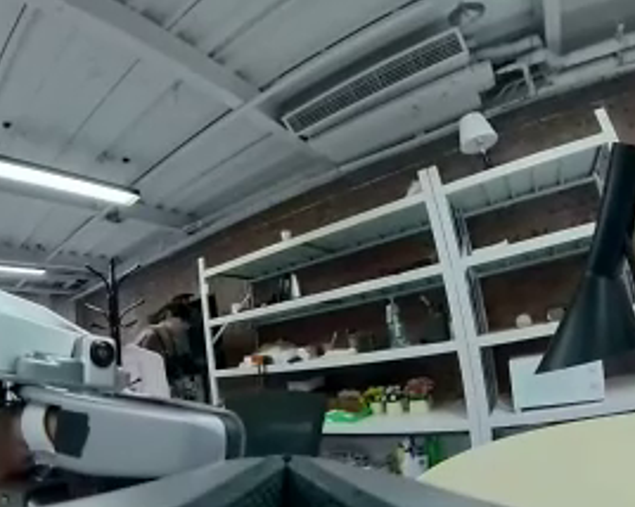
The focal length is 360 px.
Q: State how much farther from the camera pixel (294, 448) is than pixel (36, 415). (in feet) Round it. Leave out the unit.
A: 3
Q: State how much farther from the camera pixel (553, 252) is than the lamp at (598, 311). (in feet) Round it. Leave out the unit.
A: 5
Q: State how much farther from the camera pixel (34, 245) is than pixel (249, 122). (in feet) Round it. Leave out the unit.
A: 4
